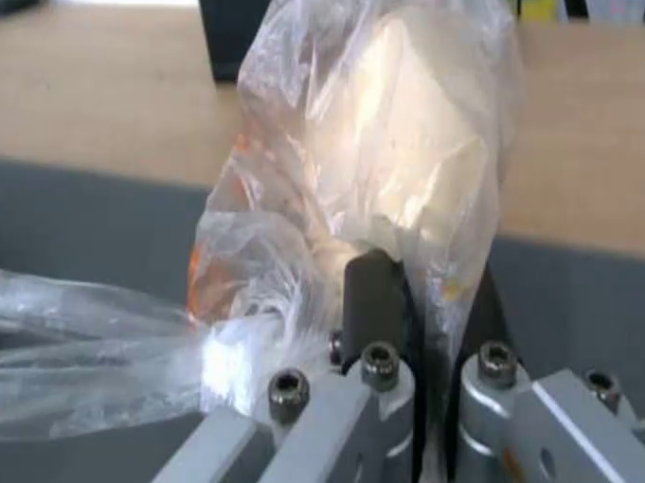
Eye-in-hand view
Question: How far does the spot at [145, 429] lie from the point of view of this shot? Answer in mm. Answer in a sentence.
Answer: Seen from the camera, the spot at [145, 429] lies at a depth of 167 millimeters.

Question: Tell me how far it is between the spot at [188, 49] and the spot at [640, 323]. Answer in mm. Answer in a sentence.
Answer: Between the spot at [188, 49] and the spot at [640, 323], the distance is 380 millimeters.

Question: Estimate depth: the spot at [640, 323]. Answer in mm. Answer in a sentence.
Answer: From the lens, the spot at [640, 323] is about 173 millimeters away.

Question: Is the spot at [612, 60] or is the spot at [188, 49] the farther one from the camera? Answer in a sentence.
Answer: Depth comparison of the spot at [612, 60] and the spot at [188, 49]: the farther is the spot at [188, 49].

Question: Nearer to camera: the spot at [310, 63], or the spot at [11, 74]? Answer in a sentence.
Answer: Of the spot at [310, 63] and the spot at [11, 74], the lower depth value goes to the spot at [310, 63].

